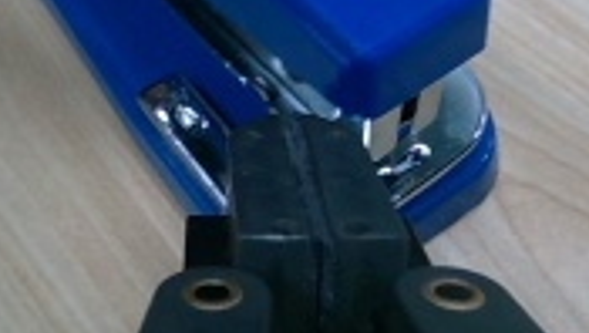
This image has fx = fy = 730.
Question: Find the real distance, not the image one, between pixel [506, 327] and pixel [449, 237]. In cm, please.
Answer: 7.6 centimeters

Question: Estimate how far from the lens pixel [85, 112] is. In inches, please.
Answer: 6.0 inches

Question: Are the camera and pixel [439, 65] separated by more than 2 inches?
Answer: yes

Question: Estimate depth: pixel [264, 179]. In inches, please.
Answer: 3.0 inches

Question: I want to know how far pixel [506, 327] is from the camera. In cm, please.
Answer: 6.2 centimeters

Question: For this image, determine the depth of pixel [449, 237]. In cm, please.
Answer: 13.8 centimeters

